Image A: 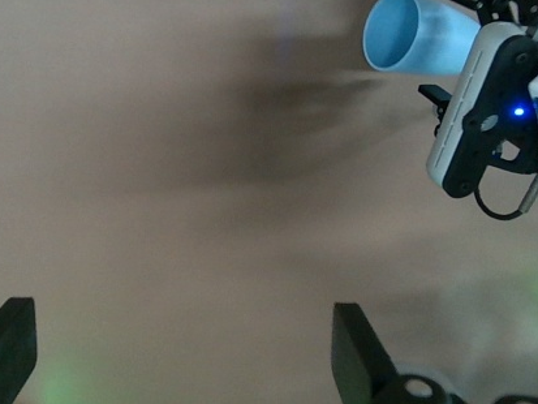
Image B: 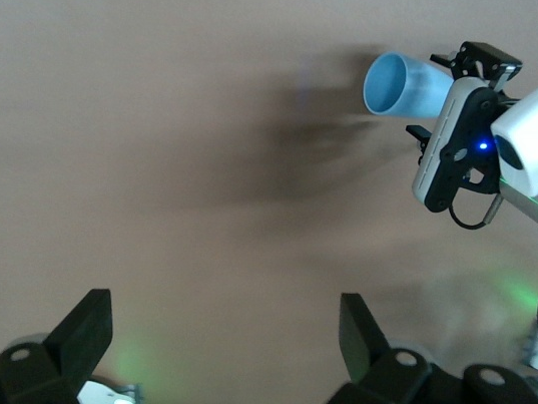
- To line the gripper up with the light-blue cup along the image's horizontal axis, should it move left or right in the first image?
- right
